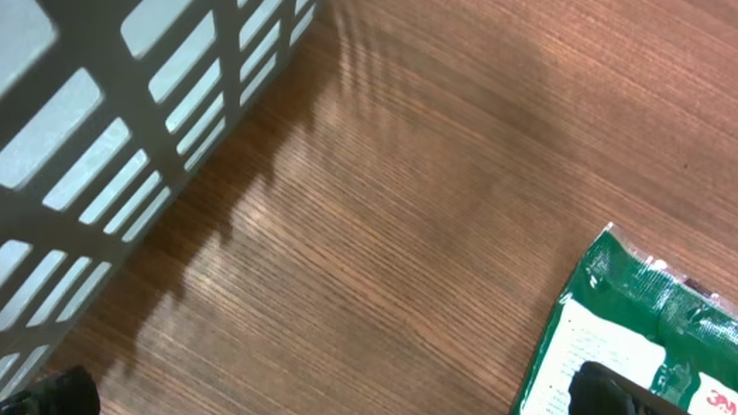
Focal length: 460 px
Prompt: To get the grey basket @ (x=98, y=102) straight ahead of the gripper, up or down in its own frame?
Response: In the gripper frame, the vertical direction toward the grey basket @ (x=98, y=102) is up.

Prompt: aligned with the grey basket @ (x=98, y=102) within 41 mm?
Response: no

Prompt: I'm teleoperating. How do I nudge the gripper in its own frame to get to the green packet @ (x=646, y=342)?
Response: Shift 154 mm to the right, 78 mm down and 108 mm forward.

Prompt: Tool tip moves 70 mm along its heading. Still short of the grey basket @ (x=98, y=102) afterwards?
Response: no

